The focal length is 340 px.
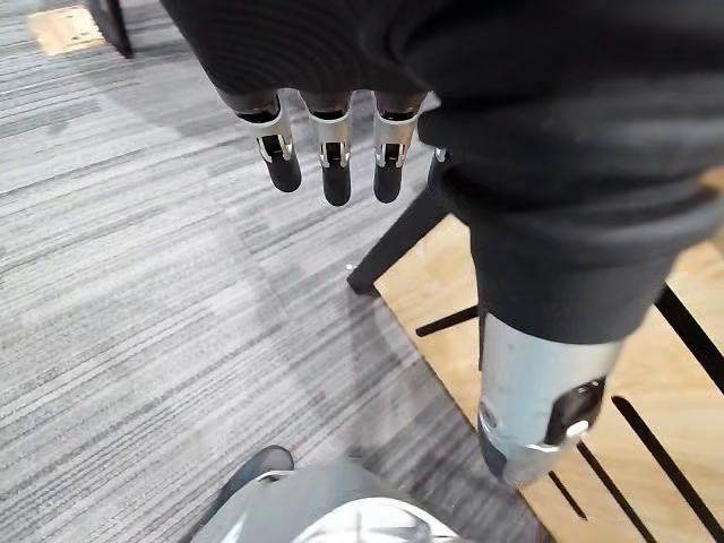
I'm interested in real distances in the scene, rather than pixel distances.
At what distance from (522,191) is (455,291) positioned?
385 mm

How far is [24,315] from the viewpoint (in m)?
0.507

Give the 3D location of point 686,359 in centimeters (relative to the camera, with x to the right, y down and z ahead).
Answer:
(23.7, 5.9, 25.7)

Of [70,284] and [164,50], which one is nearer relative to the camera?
[70,284]

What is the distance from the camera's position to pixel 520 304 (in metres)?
0.074

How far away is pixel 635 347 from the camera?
28.3 centimetres

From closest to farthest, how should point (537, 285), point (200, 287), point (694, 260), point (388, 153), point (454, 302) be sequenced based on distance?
1. point (537, 285)
2. point (388, 153)
3. point (694, 260)
4. point (454, 302)
5. point (200, 287)

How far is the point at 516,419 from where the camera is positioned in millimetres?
96

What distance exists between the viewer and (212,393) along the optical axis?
1.789 feet

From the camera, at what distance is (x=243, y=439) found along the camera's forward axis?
1.759ft

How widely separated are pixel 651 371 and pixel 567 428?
259 mm

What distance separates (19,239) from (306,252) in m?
0.454

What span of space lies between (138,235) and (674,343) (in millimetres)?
733

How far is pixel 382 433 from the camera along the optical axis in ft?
1.967

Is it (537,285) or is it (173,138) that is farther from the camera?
(173,138)

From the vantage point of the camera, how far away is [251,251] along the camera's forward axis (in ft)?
2.125

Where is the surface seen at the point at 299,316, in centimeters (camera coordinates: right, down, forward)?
(-13.5, 6.5, 63.1)

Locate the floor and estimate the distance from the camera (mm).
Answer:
[137, 283], 570 mm
